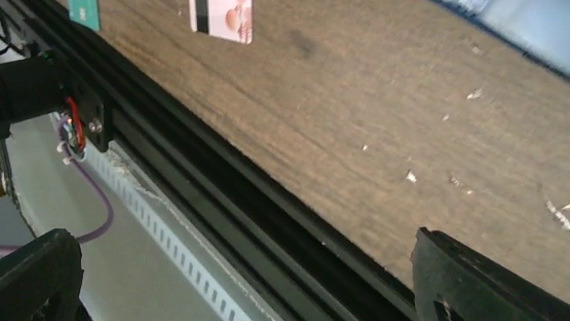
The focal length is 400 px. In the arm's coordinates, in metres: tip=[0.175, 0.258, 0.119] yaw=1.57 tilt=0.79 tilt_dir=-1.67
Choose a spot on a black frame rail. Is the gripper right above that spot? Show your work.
Black frame rail: pixel (348, 309)
Spot straight below the gripper: (432, 125)
Offset right in the image ≈ -0.027 m
Offset up in the image ≈ -0.126 m
Image right, in the arm's axes = (cos(yaw), sin(yaw)) = (cos(1.57), sin(1.57)) = (0.001, 1.000)
Image up, in the arm's axes = (-sin(yaw), cos(yaw)) = (-1.000, 0.001)
Move = offset right × image right + offset up × image up = -0.027 × (0.001, 1.000) + (-0.126) × (-1.000, 0.001) = (0.126, -0.027) m
New position = tip + move = (0.175, 0.258) + (0.126, -0.027) = (0.301, 0.231) m
Length of the move = √(0.126² + (-0.027)²) = 0.129 m
Lined up (within 0.02 m)? 0.129 ≥ 0.02, so no
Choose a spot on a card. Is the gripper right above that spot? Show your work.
Card: pixel (220, 6)
Spot straight below the gripper: (432, 125)
Offset right in the image ≈ -0.127 m
Offset up in the image ≈ 0.038 m
Image right, in the arm's axes = (cos(yaw), sin(yaw)) = (cos(1.57), sin(1.57)) = (0.001, 1.000)
Image up, in the arm's axes = (-sin(yaw), cos(yaw)) = (-1.000, 0.001)
Move = offset right × image right + offset up × image up = -0.127 × (0.001, 1.000) + 0.038 × (-1.000, 0.001) = (-0.038, -0.127) m
New position = tip + move = (0.175, 0.258) + (-0.038, -0.127) = (0.137, 0.131) m
Length of the move = √((-0.038)² + (-0.127)²) = 0.133 m
Lined up (within 0.02 m)? 0.133 ≥ 0.02, so no
